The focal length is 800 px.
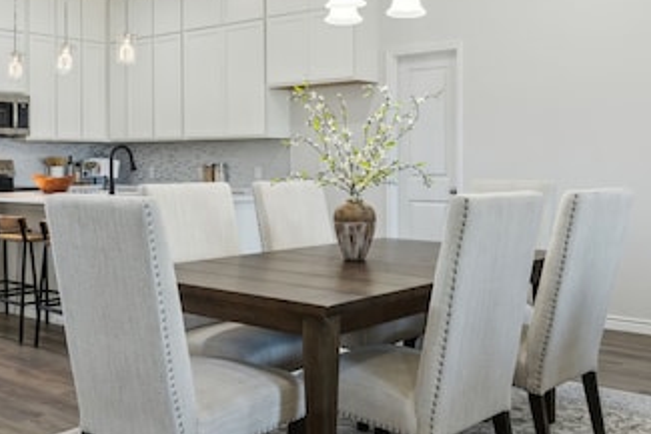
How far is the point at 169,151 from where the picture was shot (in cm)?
779

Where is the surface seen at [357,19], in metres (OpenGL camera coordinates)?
(0.13, 0.79, -3.13)

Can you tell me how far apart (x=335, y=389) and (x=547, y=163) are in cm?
356

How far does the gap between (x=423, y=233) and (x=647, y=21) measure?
2.14m

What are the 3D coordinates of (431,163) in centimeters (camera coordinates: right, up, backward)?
(78, 40, -589)

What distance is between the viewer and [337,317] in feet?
6.84

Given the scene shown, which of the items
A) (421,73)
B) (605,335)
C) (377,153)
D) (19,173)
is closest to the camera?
(377,153)

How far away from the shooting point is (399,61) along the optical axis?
19.5ft

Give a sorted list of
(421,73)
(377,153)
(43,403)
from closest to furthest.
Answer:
(377,153), (43,403), (421,73)

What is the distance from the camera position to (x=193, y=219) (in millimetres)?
3182

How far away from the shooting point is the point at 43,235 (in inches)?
185

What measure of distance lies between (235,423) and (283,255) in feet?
3.58

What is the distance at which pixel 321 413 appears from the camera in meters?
2.12

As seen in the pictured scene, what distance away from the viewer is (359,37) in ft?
19.4

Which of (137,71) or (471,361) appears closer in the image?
(471,361)

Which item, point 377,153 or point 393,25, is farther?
point 393,25

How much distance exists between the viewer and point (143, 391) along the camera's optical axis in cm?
201

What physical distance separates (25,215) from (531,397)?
11.0 feet

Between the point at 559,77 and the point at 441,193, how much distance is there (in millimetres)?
1202

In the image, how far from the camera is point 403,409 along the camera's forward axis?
222 cm

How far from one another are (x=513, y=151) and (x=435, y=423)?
3542 mm

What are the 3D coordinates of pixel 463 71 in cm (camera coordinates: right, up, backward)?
(97, 104, -560)
